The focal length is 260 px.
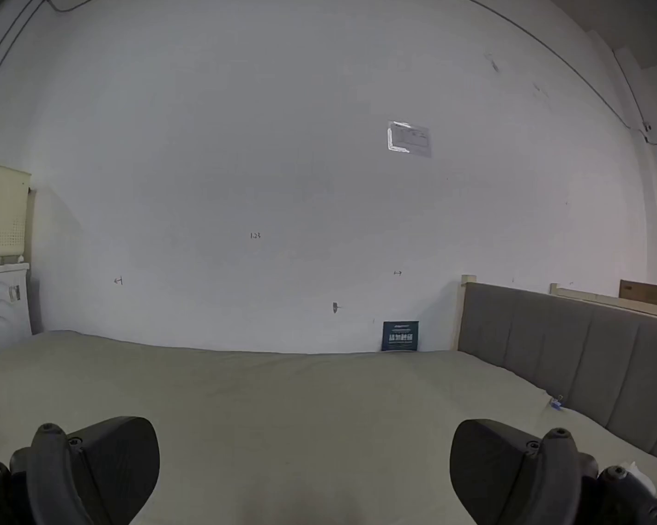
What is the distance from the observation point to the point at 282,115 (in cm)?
102.8

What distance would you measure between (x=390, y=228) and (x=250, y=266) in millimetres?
606

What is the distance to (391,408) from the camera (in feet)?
1.925

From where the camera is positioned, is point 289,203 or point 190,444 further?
point 289,203

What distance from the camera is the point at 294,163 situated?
104.2 cm

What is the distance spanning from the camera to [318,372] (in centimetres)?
80.7

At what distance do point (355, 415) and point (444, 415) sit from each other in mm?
225

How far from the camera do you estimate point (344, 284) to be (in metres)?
1.082

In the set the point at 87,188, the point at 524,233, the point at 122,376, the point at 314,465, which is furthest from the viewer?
the point at 524,233

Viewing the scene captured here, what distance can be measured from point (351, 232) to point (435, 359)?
2.032 ft

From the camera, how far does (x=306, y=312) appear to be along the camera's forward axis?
3.461 ft

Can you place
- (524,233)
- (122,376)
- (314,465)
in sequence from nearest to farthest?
(314,465) → (122,376) → (524,233)

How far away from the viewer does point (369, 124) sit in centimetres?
109.5

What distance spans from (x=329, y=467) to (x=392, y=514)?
0.148 meters

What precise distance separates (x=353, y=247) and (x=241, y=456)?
0.868 metres

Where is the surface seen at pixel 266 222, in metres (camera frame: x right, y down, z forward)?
(-0.247, -0.163, 1.025)

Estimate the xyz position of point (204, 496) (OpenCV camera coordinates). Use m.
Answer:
(-0.183, 0.349, 0.255)

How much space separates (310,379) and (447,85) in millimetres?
1593

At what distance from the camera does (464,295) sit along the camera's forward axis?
109.4 cm

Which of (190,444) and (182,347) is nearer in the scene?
(190,444)

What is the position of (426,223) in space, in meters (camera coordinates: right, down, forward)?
(0.445, -0.183, 1.144)

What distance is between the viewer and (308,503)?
278 millimetres

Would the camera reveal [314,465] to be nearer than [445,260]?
Yes
